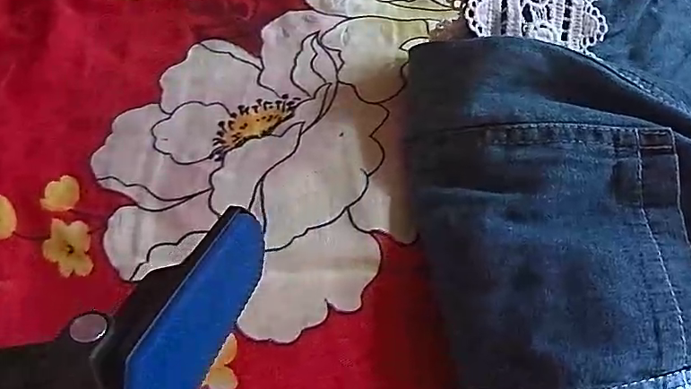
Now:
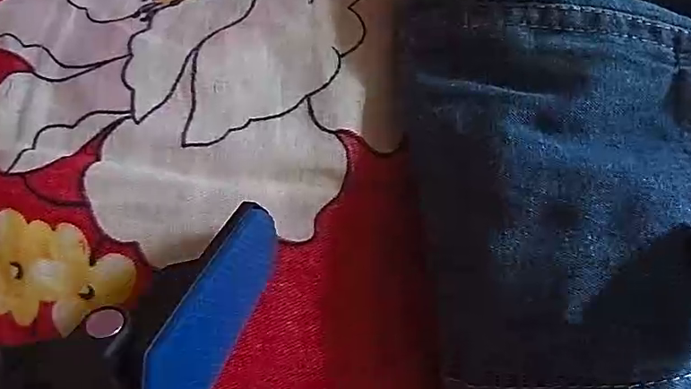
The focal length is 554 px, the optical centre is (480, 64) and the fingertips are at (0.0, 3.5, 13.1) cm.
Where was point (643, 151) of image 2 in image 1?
[589, 227]
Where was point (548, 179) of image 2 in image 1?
[514, 254]
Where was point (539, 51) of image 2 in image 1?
[508, 162]
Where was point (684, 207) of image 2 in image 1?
[619, 264]
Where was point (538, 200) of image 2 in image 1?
[507, 269]
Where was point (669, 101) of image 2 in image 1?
[610, 187]
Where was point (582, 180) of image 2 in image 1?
[537, 253]
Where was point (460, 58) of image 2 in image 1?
[450, 174]
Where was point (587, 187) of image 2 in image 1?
[541, 258]
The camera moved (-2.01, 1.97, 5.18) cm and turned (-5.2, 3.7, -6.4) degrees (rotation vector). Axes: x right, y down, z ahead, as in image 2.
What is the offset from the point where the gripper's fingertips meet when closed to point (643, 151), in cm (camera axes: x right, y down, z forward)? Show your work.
Match in image 1: (589, 227)
Lens distortion: small
Without the rotation = (589, 227) rotated by (5.2, -3.7, 6.4) degrees = (535, 181)
Disparity in x = 535 - 643 = -108 px
Pixels from centre = 535 - 480 = 55 px
Depth = (focal length * move right - pixels from centre * move ahead) / disparity = (554 * (-2.01) - 55 * 5.18) / (-108) = (-1113.54 - 284.9) / (-108) = -1398.44 / (-108) = 12.9 cm
Right of the camera ~ 4.0 cm
Down from the camera ~ 2.1 cm
Offset = (right, down, depth) - fingertips = (4.0, 2.1, 12.9) - (0.0, 3.5, 13.1) = (4.0, -1.4, -0.2) cm
Between the fingers? maybe
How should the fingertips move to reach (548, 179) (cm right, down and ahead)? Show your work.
Match in image 1: (514, 254)
Lens distortion: small
Without the rotation = (514, 254) rotated by (5.2, -3.7, 6.4) degrees = (460, 200)
Disparity in x = 460 - 548 = -88 px
Pixels from centre = 460 - 480 = -20 px
Depth = (focal length * move right - pixels from centre * move ahead) / disparity = (554 * (-2.01) - (-20) * 5.18) / (-88) = (-1113.54 - (-103.6)) / (-88) = -1009.94 / (-88) = 11.5 cm
Right of the camera = (x - centre x) * depth / focal length = (548 - 480) * 11.5 / 554 = 1.4 cm
Down from the camera = (y - centre y) * depth / focal length = (179 - 64) * 11.5 / 554 = 2.4 cm
Offset = (right, down, depth) - fingertips = (1.4, 2.4, 11.5) - (0.0, 3.5, 13.1) = (1.4, -1.1, -1.6) cm
Between the fingers? maybe
